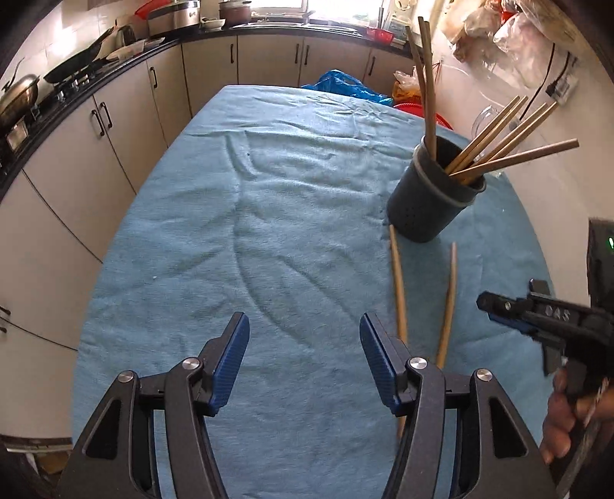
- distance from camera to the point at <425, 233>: 0.24 m
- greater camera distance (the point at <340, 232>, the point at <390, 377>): The point at <340, 232>
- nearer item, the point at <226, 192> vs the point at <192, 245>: The point at <192, 245>
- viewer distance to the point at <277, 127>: 0.33 m
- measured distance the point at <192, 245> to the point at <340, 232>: 0.15 m
